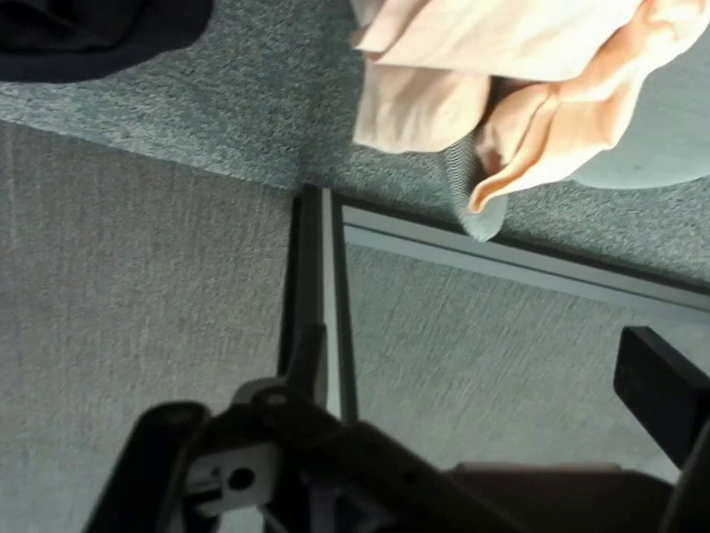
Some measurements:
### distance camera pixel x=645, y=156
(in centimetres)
Approx. 75.8 cm.

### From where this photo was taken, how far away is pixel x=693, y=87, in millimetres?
Approx. 701 mm.

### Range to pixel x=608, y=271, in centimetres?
Approx. 156.6 cm.

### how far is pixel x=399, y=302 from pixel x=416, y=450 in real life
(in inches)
Approx. 28.7 in.

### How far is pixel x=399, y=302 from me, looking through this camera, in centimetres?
Approx. 161.9 cm.

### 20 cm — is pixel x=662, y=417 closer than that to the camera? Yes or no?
Yes.

